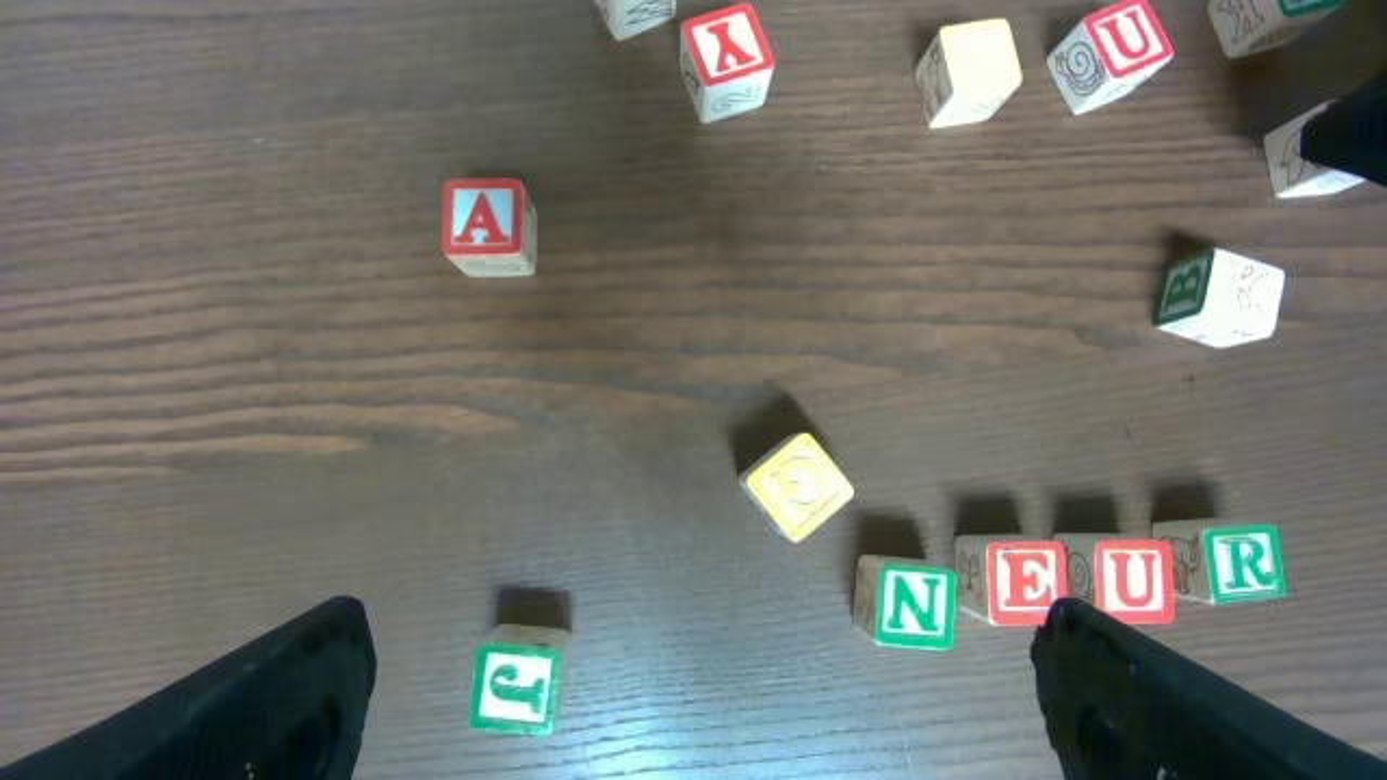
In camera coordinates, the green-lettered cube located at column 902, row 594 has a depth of 0.258 meters.
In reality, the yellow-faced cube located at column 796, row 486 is 0.031 meters wide.
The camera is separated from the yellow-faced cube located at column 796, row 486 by 0.260 meters.
